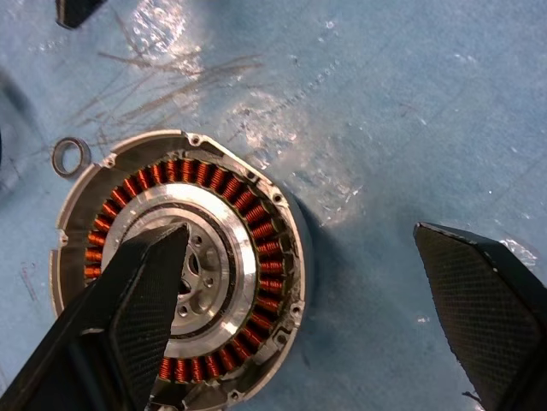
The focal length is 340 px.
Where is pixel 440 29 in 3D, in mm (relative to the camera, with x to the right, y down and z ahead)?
(63, -69, 125)

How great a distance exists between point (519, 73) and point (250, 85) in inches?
3.98

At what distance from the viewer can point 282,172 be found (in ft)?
0.456

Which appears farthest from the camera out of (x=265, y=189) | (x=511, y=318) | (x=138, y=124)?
(x=138, y=124)

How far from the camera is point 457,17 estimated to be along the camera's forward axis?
0.407 feet

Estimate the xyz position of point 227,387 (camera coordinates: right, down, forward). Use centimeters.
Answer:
(-1.6, 6.0, 11.3)

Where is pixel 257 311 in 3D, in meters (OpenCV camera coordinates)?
(-0.006, 0.034, 0.113)

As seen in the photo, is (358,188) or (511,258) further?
(358,188)

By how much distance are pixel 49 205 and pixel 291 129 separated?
0.131 meters

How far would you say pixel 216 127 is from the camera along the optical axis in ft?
0.485

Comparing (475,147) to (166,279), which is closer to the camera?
(166,279)

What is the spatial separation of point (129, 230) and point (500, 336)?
0.116m

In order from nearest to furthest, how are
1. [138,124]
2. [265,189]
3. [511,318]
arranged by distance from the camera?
[511,318] < [265,189] < [138,124]

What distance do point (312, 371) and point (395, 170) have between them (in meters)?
0.084

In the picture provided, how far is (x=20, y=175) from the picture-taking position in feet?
0.580

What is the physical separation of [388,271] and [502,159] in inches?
2.25

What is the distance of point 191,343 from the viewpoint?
0.116m

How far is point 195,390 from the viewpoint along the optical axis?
117 millimetres

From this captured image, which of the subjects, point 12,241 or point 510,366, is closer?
point 510,366

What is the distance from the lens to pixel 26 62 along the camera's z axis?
0.178 m

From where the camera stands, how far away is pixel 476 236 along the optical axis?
0.265 ft

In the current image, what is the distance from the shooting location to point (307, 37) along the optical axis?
13.8 centimetres

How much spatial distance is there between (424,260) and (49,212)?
17.6 cm
